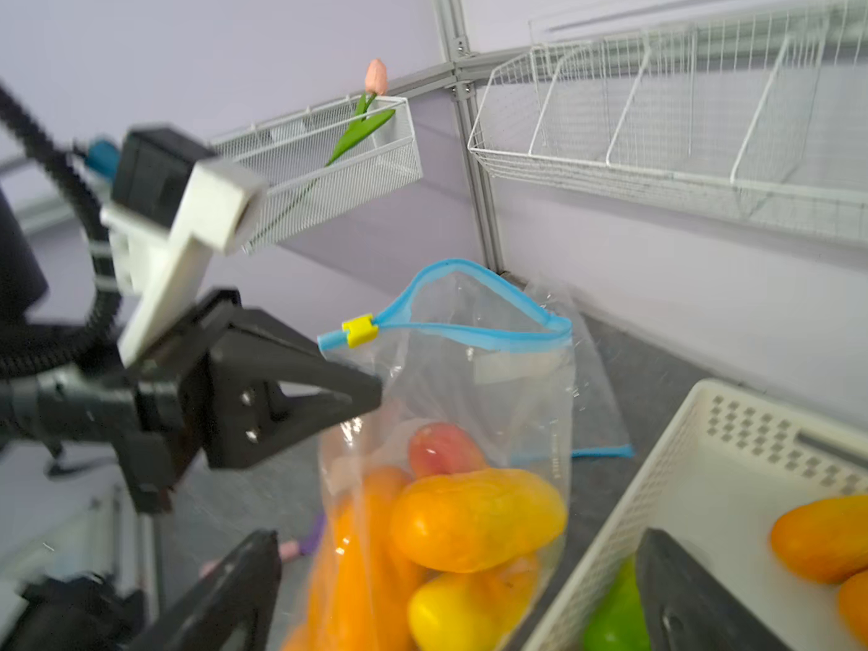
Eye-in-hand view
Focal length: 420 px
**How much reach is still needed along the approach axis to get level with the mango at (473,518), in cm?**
8.7 cm

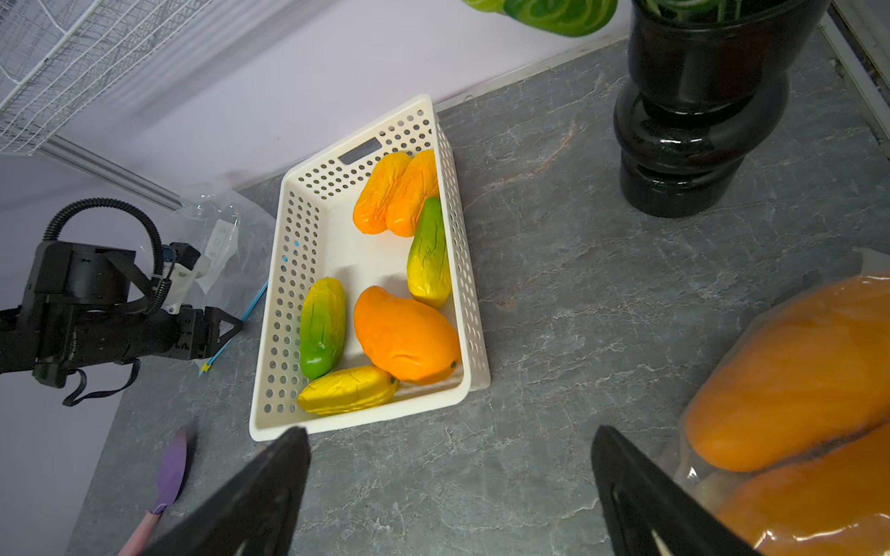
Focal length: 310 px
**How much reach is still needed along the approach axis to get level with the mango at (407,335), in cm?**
17.9 cm

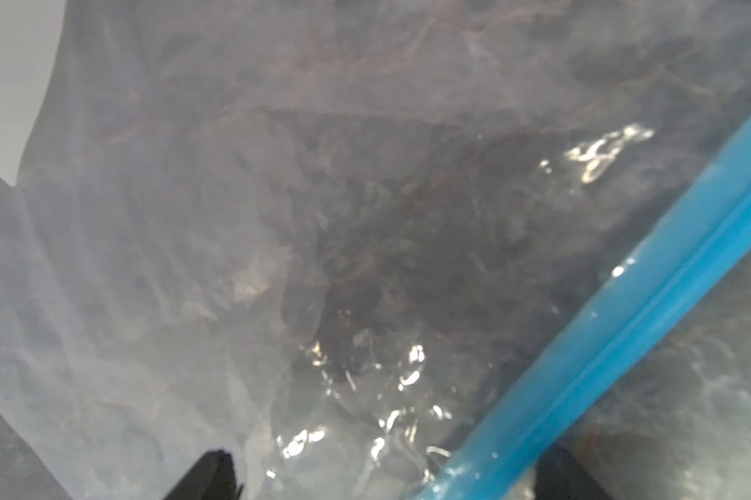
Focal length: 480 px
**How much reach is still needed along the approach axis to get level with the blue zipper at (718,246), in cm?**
0.6 cm

